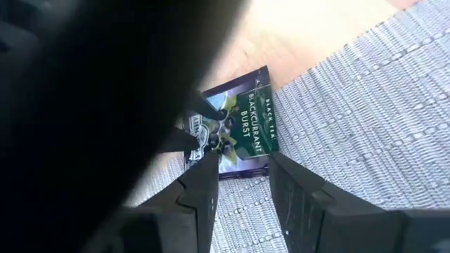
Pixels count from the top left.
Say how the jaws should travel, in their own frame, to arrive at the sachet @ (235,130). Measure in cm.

Left: 0.4 cm / up: 0.1 cm / forward: 4.3 cm

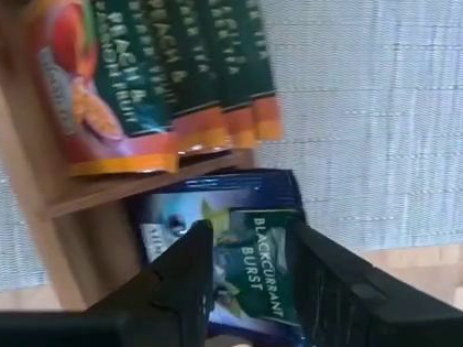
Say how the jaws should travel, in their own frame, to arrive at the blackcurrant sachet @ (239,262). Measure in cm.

Left: 0.4 cm / down: 1.0 cm / forward: 0.3 cm

